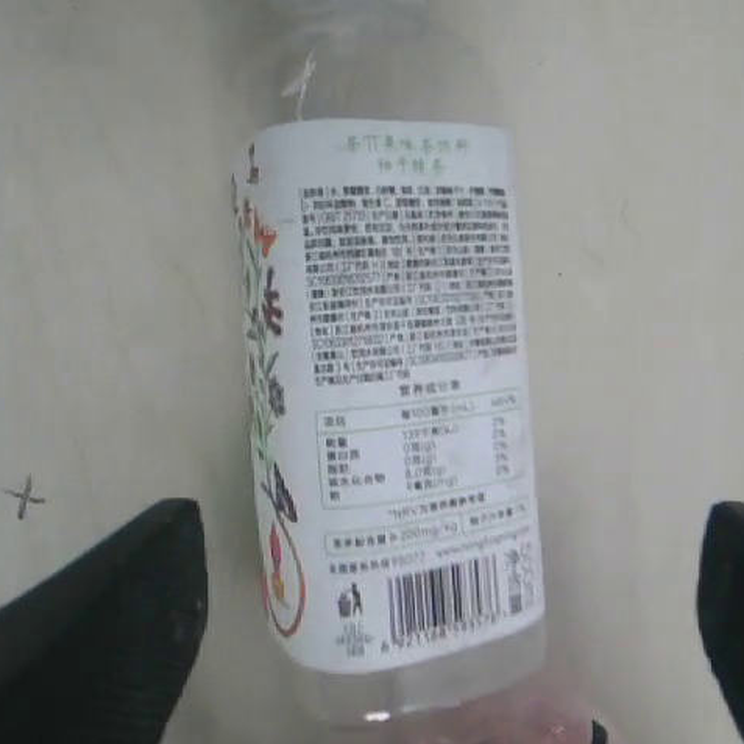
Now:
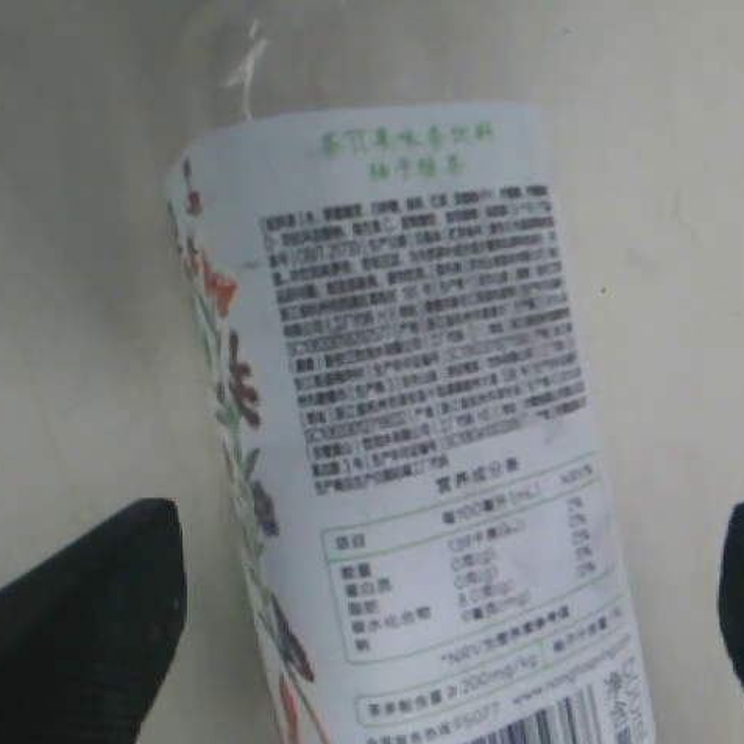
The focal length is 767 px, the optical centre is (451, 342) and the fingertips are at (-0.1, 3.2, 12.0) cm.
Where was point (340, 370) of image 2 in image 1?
[342, 300]
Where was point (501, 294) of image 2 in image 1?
[461, 261]
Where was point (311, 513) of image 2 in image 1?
[309, 399]
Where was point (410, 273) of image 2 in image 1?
[398, 238]
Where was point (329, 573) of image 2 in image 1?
[317, 442]
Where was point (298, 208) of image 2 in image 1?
[326, 184]
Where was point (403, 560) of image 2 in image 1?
[369, 439]
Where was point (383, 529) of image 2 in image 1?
[358, 415]
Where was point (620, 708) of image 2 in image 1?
[515, 577]
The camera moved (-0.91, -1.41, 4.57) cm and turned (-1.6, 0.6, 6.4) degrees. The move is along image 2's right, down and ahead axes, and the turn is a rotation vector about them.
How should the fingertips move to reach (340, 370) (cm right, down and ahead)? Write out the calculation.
Match in image 1: (342, 300)
Lens distortion: small
Without the rotation = (342, 300) rotated by (1.6, -0.6, -6.4) degrees = (328, 291)
Parallax in y = 291 − 370 = -79 px
Pixels from centre = 291 − 342 = -51 px
Depth = (focal length × move down − pixels from centre × move ahead) ÷ parallax = (767 × (-1.41) − (-51) × 4.57) ÷ (-79) = (-1081.47 − (-233.07)) ÷ (-79) = -848.4 ÷ (-79) = 10.7 cm
Right of the camera = (x − centre x) × depth ÷ focal length = (340 − 451) × 10.7 ÷ 767 = -1.5 cm
Down from the camera = (y − centre y) × depth ÷ focal length = (370 − 342) × 10.7 ÷ 767 = 0.4 cm
Offset = (right, down, depth) − fingertips = (-1.5, 0.4, 10.7) − (-0.1, 3.2, 12.0) = (-1.4, -2.8, -1.3) cm
Between the fingers? no
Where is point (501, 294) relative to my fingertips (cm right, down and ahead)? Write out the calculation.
Match in image 1: (461, 261)
Lens distortion: small
Without the rotation = (461, 261) rotated by (1.6, -0.6, -6.4) degrees = (443, 239)
Parallax in x = 443 − 501 = -58 px
Pixels from centre = 443 − 451 = -8 px
Depth = (focal length × move right − pixels from centre × move ahead) ÷ parallax = (767 × (-0.91) − (-8) × 4.57) ÷ (-58) = (-697.97 − (-36.56)) ÷ (-58) = -661.41 ÷ (-58) = 11.4 cm
Right of the camera = (x − centre x) × depth ÷ focal length = (501 − 451) × 11.4 ÷ 767 = 0.7 cm
Down from the camera = (y − centre y) × depth ÷ focal length = (294 − 342) × 11.4 ÷ 767 = -0.7 cm
Offset = (right, down, depth) − fingertips = (0.7, -0.7, 11.4) − (-0.1, 3.2, 12.0) = (0.8, -3.9, -0.6) cm
Between the fingers? no
